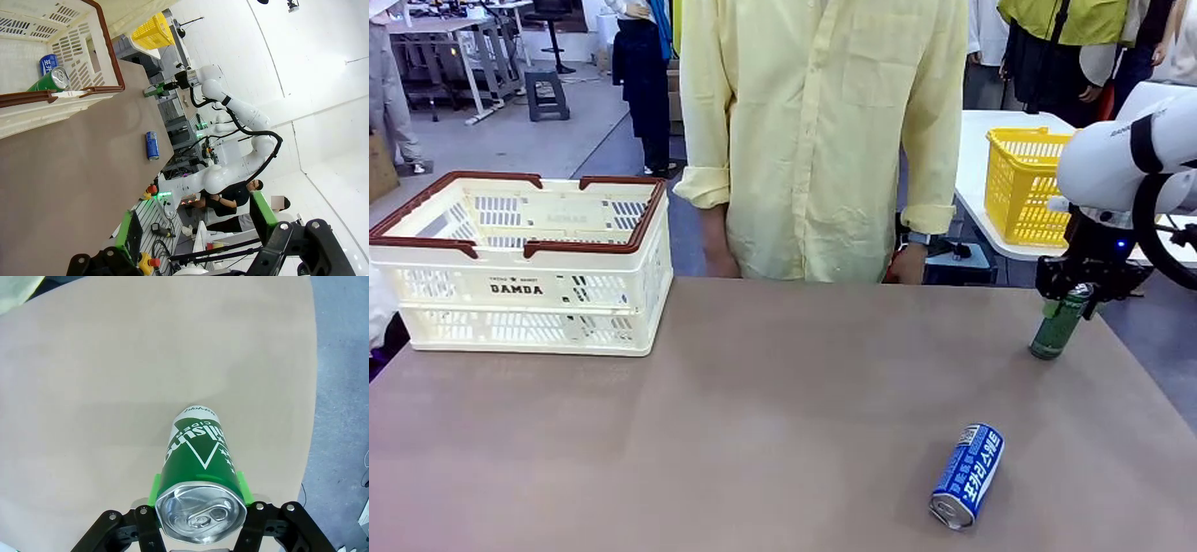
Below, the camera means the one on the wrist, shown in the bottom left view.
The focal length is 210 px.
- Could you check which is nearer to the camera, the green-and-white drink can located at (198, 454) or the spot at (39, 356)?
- the green-and-white drink can located at (198, 454)
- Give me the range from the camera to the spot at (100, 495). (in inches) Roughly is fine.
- about 11 inches
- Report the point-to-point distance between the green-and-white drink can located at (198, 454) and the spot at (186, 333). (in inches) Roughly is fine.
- about 6 inches
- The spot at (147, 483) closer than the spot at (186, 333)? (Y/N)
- N
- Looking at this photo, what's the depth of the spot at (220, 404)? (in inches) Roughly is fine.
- about 9 inches
